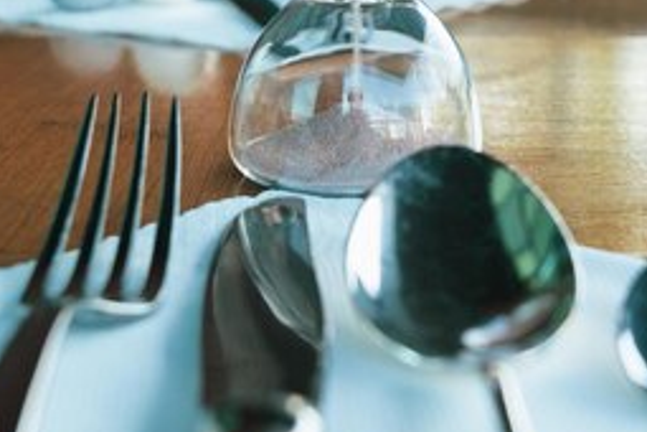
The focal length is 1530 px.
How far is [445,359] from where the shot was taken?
30 centimetres

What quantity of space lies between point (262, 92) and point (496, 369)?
190mm

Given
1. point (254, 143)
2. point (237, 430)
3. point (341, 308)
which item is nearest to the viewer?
point (237, 430)

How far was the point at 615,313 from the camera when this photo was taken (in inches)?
13.1

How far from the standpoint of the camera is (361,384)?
29cm

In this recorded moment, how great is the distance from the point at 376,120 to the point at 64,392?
187 mm

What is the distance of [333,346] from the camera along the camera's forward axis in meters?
0.31

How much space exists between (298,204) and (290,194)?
5 cm

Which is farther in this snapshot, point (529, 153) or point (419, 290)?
point (529, 153)

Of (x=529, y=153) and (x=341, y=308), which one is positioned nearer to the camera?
(x=341, y=308)

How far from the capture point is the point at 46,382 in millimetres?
295

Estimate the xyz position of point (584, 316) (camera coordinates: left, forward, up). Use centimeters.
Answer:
(-6, 33, -2)

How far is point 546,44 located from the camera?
717 mm

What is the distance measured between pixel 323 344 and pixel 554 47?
441mm

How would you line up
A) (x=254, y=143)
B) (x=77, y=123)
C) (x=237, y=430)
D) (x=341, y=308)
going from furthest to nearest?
(x=77, y=123) > (x=254, y=143) > (x=341, y=308) > (x=237, y=430)

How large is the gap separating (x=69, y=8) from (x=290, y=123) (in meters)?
0.35

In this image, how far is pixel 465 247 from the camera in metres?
0.33

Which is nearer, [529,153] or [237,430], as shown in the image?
[237,430]

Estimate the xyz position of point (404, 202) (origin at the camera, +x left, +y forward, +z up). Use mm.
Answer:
(-18, 339, 3)

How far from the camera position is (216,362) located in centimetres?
28

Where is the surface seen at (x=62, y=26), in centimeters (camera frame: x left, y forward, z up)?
(13, 74, 9)

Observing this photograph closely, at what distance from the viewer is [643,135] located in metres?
0.53
